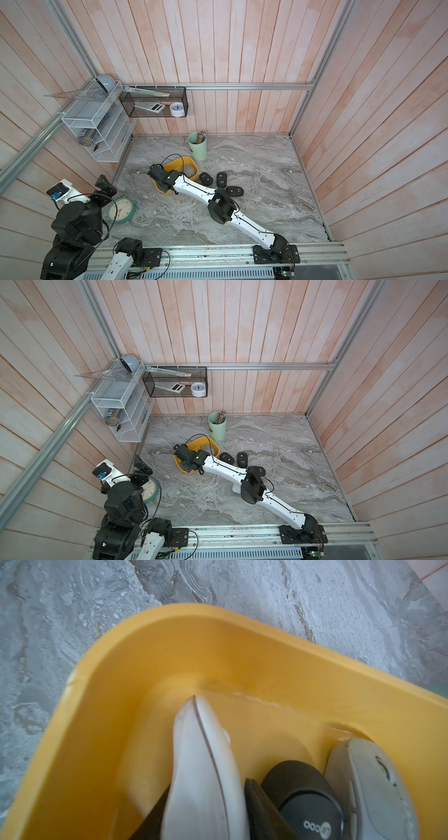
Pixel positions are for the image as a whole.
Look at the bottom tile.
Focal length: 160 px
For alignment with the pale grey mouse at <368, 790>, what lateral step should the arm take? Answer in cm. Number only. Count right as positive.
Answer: 10.2
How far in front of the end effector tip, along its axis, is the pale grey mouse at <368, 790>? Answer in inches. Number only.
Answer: 0.2
